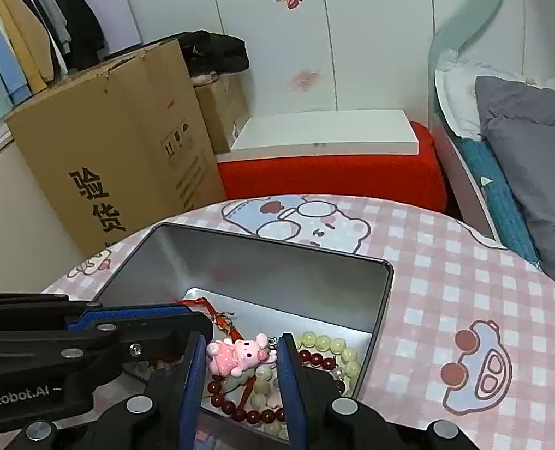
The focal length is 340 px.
What's the distance from my viewpoint to the desk at (x=513, y=340)?
I'd estimate 0.17 metres.
What's the distance from my viewpoint to point (x=61, y=100)?
I'd estimate 0.61 metres.
What's the distance from my viewpoint to the pink pig charm at (x=239, y=355)?
I'd estimate 0.11 metres.
What's the distance from my viewpoint to point (x=131, y=416)?
I'd estimate 0.06 metres.
What's the distance from my viewpoint to point (x=57, y=11)?
I'd estimate 0.82 metres.
What's the distance from my viewpoint to point (x=245, y=151)?
I'd estimate 1.12 metres.
How far into the scene is point (x=473, y=156), counting from the camera?
Close to 0.84 metres.
Which of point (x=30, y=348) and point (x=294, y=239) is the camera farther from?
Point (x=294, y=239) is farther.
